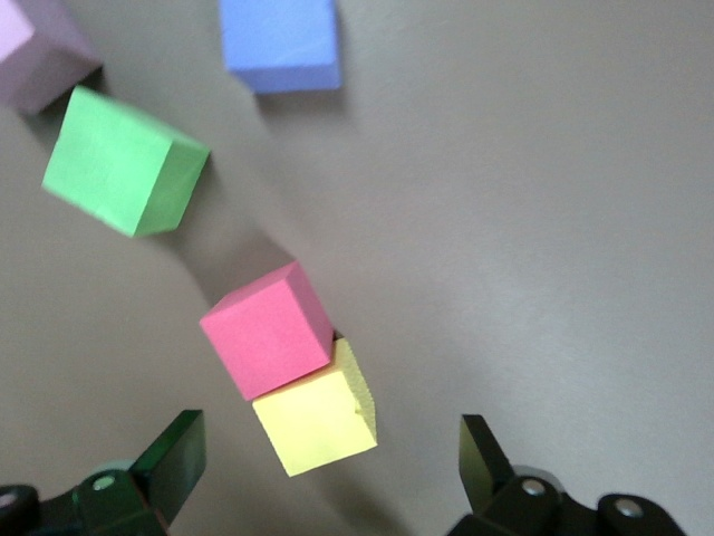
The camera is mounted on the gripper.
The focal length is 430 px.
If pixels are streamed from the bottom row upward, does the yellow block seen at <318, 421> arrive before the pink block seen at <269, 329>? yes
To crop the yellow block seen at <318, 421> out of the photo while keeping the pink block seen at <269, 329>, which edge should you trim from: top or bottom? bottom
